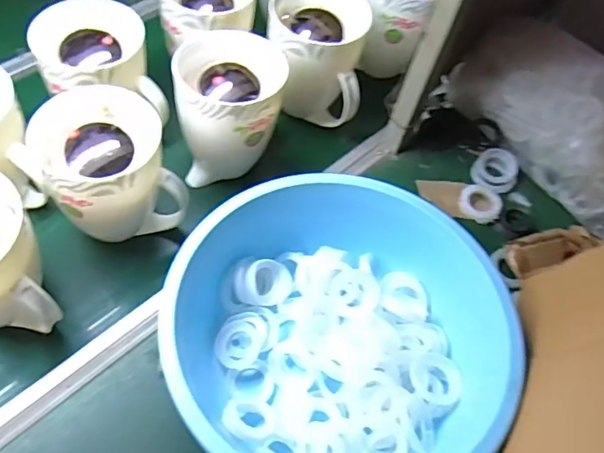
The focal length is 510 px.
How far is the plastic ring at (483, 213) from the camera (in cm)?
80.0
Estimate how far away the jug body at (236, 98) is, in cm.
76.3
